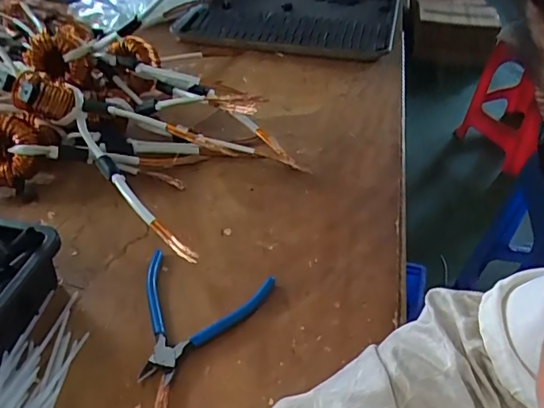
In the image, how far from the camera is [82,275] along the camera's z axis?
512mm

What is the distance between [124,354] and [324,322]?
184 millimetres

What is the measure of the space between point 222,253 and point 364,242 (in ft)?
0.520

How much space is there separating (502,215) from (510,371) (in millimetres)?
1028

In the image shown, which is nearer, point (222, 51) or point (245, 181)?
point (245, 181)

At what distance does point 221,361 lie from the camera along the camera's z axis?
43.9cm

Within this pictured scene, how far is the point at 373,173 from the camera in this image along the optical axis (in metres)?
0.651

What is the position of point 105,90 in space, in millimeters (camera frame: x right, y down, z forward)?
(-224, -152, 683)

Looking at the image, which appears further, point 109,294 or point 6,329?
point 109,294

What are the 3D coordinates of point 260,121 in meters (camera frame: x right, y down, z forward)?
(-0.016, -0.113, 0.699)

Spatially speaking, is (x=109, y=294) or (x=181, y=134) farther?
(x=181, y=134)

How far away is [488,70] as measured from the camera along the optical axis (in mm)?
2000

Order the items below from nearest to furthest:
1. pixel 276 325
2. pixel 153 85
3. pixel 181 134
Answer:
pixel 276 325
pixel 181 134
pixel 153 85

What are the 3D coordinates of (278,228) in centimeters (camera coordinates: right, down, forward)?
(0.7, 2.8, 56.6)

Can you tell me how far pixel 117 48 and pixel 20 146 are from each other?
204 millimetres

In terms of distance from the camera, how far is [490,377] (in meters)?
0.380

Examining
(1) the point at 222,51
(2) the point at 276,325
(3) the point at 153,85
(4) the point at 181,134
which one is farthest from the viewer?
(1) the point at 222,51

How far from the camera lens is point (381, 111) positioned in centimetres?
77.2

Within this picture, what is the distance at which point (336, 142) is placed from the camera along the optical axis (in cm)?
69.7

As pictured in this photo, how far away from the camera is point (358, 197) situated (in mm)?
616

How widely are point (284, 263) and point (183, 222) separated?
122mm

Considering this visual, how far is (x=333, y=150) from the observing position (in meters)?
0.686

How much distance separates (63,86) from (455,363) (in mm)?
496
